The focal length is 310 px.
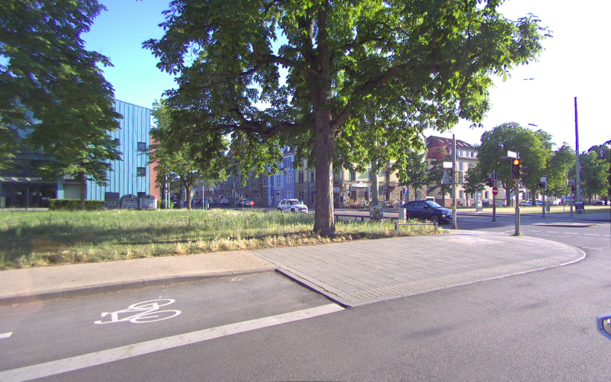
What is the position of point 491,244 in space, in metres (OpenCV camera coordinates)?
(5.33, 1.43, 9.10)

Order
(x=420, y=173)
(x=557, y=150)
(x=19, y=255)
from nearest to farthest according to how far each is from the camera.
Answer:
1. (x=19, y=255)
2. (x=420, y=173)
3. (x=557, y=150)

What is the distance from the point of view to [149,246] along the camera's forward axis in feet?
24.3

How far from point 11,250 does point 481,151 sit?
6840 centimetres

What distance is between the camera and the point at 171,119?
10.8 meters

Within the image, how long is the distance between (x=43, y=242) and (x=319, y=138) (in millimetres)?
7562

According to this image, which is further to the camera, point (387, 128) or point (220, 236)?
point (387, 128)

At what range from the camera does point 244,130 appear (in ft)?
44.7

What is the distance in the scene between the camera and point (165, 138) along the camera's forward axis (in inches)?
494

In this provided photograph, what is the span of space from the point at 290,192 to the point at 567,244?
6112 centimetres

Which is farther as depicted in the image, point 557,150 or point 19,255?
point 557,150

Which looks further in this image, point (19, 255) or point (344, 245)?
point (344, 245)

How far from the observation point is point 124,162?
1618 inches

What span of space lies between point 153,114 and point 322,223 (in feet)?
162

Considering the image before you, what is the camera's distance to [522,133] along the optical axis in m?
58.3

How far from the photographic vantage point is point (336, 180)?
57388 mm

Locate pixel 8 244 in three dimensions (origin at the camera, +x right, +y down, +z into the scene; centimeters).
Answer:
(-692, 114, 723)

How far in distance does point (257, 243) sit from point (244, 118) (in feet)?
20.1

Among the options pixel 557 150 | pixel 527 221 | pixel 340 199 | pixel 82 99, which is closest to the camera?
pixel 82 99

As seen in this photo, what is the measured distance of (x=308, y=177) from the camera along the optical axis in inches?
2519

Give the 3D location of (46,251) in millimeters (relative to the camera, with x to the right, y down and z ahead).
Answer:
(-5333, 1154, 6408)

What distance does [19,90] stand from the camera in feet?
25.2

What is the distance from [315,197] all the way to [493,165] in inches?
2433
